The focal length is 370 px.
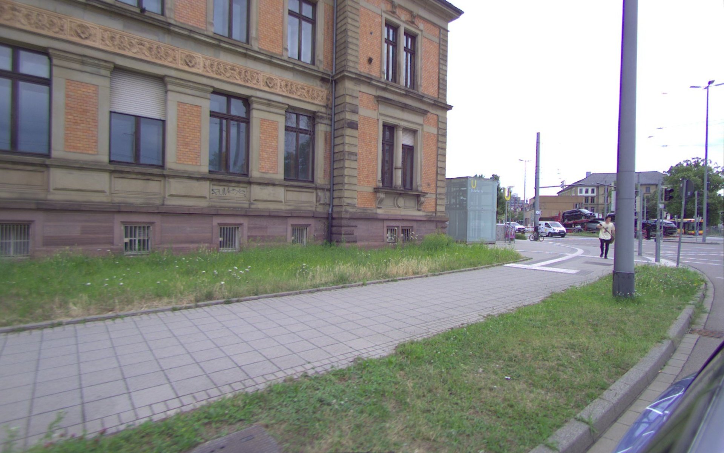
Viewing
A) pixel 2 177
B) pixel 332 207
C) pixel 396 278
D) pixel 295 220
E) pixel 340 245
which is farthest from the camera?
pixel 332 207

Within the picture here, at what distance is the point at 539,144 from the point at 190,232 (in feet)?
121

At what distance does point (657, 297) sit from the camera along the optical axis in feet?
22.7

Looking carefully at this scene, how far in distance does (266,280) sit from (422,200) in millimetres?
10595

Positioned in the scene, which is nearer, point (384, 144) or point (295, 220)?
point (295, 220)

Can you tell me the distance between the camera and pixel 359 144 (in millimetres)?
14442

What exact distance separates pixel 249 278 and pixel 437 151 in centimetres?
1241

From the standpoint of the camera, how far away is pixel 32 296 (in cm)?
543

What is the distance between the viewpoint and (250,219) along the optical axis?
12503mm

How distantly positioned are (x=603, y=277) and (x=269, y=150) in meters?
10.5

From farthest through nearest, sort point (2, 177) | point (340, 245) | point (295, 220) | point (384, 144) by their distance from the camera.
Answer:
1. point (384, 144)
2. point (295, 220)
3. point (340, 245)
4. point (2, 177)

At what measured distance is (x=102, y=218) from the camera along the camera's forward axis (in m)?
9.96

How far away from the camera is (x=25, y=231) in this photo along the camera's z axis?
935 centimetres

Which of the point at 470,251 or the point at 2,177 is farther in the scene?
the point at 470,251

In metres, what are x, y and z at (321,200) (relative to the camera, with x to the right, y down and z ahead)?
(-1.36, -0.80, 14.23)

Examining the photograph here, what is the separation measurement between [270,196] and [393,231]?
5527 millimetres

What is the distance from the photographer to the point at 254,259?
30.3 ft

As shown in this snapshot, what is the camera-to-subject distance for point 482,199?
2430 cm

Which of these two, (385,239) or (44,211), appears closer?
(44,211)

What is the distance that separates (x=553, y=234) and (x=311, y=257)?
1808 inches

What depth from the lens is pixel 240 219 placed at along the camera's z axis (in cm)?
1228

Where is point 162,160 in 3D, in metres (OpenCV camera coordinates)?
(-5.79, -1.76, 11.15)

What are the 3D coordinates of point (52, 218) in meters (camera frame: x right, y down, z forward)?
(-7.59, -0.09, 9.32)
